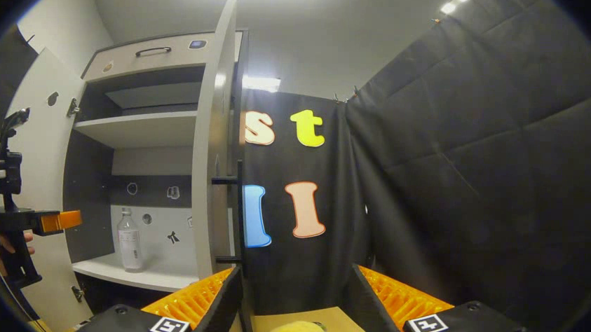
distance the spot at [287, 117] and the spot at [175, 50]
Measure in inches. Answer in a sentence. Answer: The distance from the spot at [287, 117] to the spot at [175, 50] is 29.5 inches.
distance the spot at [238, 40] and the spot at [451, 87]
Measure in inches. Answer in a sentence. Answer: The distance from the spot at [238, 40] to the spot at [451, 87] is 26.4 inches.
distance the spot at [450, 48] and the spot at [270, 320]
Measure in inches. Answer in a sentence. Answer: The distance from the spot at [450, 48] to the spot at [270, 320] is 55.2 inches.
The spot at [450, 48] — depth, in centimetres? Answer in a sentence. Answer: Measured from the camera, the spot at [450, 48] is 53.7 centimetres away.
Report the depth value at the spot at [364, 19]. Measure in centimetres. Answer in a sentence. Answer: In camera coordinates, the spot at [364, 19] has a depth of 149.8 centimetres.
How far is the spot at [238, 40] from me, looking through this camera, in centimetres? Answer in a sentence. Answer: The range from the camera to the spot at [238, 40] is 49.3 centimetres.
